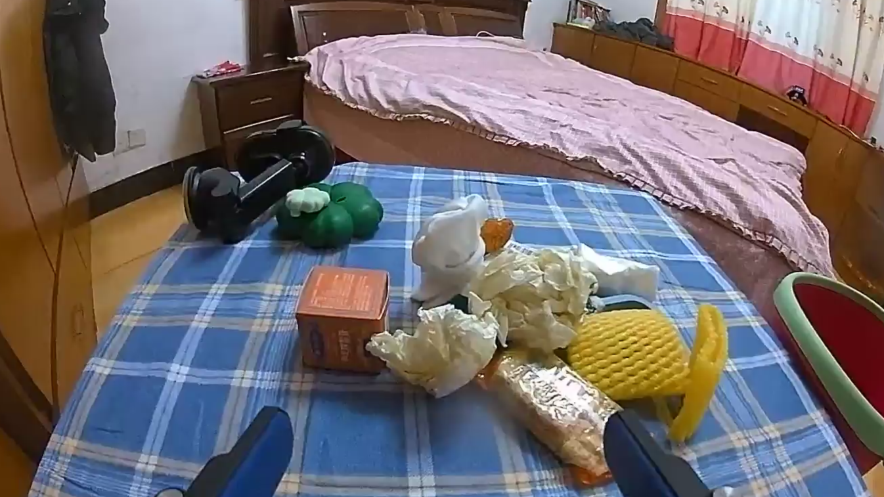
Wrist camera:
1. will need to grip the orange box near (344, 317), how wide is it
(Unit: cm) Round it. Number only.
5
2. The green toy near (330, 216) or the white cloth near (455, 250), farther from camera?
green toy
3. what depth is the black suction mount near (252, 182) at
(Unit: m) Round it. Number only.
0.34
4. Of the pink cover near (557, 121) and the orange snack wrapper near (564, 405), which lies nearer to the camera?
orange snack wrapper
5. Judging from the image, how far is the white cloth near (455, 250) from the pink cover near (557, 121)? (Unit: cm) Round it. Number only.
91
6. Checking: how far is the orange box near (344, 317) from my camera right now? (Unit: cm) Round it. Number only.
21
